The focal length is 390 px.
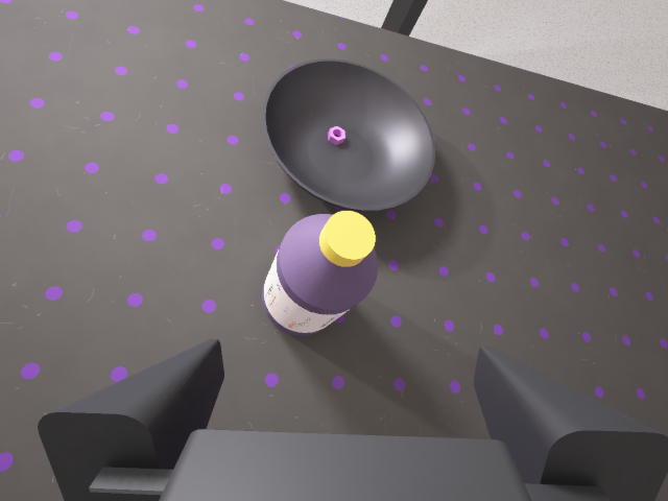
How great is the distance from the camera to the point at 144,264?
0.32m

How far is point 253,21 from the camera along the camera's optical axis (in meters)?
0.45

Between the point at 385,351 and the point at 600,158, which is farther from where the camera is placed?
the point at 600,158

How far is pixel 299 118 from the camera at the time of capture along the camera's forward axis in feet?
1.32

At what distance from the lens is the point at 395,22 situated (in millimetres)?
1486

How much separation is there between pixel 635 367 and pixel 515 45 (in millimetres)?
2377

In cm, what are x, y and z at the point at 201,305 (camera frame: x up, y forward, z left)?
(-4.5, 31.7, 10.8)

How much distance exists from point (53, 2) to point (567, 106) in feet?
2.09

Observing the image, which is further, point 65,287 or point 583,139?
point 583,139

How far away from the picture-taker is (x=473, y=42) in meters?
2.15

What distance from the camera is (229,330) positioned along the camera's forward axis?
316 mm

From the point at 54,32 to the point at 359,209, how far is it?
1.103ft

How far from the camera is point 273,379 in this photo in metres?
0.31

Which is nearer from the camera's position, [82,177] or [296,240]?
[296,240]

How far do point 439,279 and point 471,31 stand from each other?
2.29 metres

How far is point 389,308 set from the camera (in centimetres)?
36.4

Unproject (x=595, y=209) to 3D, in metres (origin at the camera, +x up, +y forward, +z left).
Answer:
(0.053, 0.497, -0.334)
